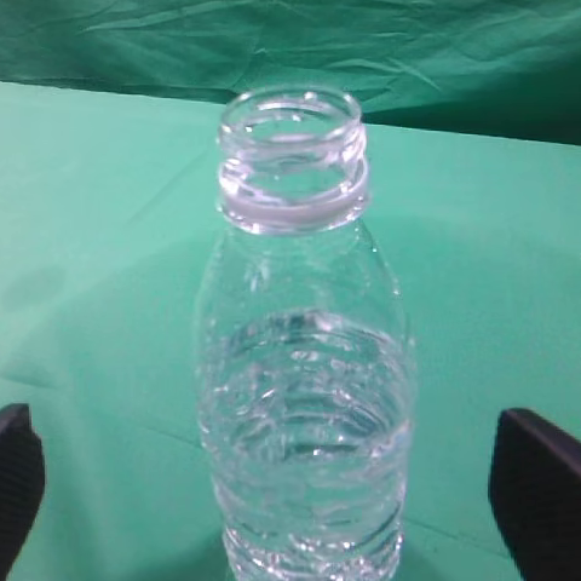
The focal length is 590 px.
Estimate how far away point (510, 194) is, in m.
0.414
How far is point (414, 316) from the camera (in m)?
0.326
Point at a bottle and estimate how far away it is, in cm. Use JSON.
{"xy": [306, 253], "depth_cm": 37.1}
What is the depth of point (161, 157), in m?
0.505
